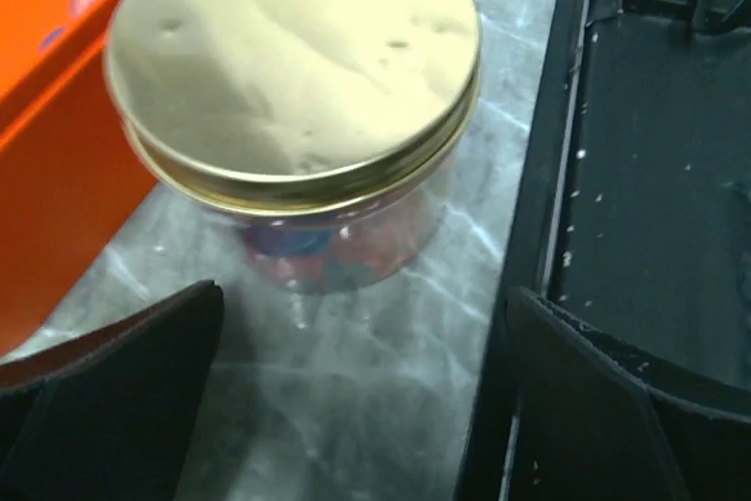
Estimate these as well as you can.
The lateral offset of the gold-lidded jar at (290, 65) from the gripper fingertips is 13 millimetres to the left.
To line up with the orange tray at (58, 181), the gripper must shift left.
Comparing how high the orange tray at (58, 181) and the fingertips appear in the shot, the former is higher.
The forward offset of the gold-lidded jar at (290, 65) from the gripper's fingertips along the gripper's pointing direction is 13 millimetres.
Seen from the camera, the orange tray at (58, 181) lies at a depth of 132 millimetres.
